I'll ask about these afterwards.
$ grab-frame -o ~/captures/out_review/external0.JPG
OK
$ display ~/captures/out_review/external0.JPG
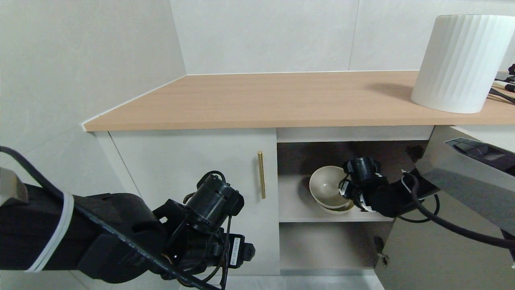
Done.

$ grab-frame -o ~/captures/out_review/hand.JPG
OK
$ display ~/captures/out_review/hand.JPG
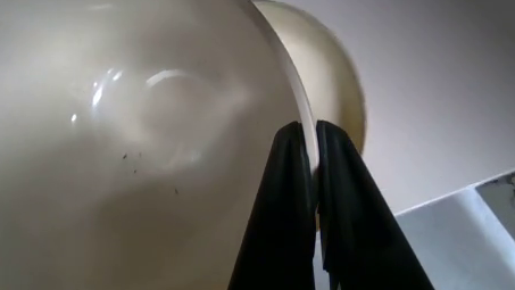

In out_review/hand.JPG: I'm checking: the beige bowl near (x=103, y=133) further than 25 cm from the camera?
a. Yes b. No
b
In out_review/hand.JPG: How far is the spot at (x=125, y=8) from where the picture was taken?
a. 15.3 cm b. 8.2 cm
a
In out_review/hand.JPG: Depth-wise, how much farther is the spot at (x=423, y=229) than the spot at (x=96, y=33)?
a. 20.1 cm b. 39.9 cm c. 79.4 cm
b
